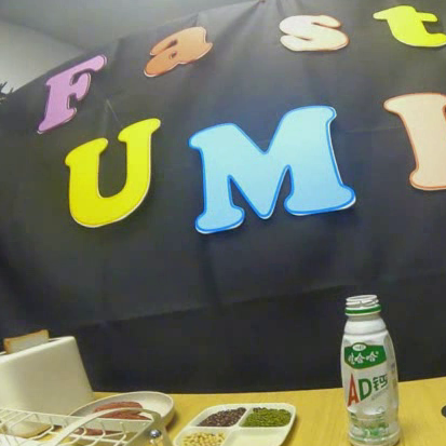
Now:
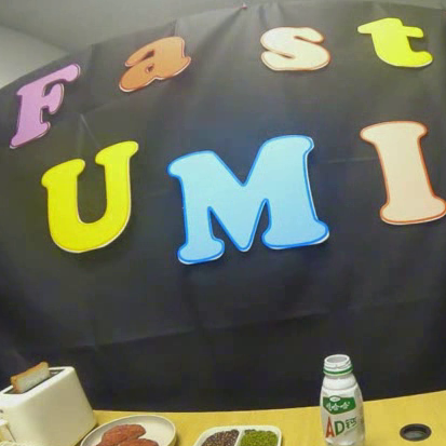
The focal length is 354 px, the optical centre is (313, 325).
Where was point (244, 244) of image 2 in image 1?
[265, 211]
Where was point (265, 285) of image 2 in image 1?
[287, 255]
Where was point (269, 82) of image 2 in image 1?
[289, 62]
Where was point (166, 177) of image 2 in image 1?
[187, 150]
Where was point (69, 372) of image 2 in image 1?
[68, 340]
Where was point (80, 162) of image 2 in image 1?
[103, 141]
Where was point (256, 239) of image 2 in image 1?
[278, 205]
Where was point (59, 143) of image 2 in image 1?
[84, 126]
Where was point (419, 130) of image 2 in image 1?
[443, 100]
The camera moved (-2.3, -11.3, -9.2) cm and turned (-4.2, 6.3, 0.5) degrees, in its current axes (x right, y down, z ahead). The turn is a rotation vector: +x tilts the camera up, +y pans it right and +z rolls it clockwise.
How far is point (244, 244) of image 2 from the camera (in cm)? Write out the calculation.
Same point in image 1: (265, 211)
Lens distortion: too large to triangulate
Depth by eye ≈ 74.9 cm
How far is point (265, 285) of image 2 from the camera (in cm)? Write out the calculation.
Same point in image 1: (287, 255)
Lens distortion: too large to triangulate
Depth by eye ≈ 77.2 cm
